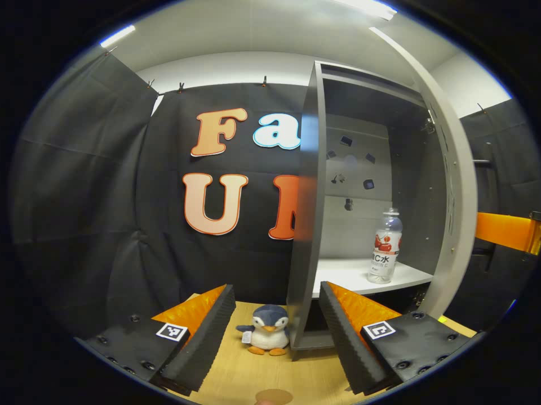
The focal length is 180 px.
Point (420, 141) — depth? approx. 41.4 centimetres
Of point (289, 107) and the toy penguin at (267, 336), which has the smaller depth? the toy penguin at (267, 336)
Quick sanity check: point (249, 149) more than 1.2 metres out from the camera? no
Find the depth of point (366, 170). approx. 62.8 centimetres
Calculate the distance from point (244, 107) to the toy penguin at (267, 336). approx. 112.2 centimetres
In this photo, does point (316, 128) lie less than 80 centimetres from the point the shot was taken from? yes
